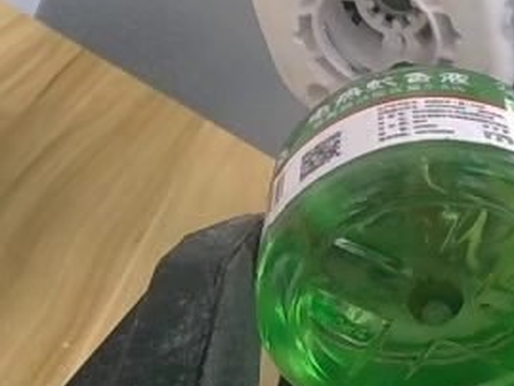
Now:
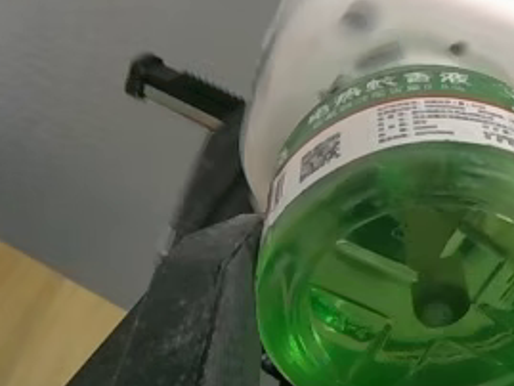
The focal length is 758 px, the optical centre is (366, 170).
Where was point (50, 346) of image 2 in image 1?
[196, 176]
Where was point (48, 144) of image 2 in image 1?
[186, 2]
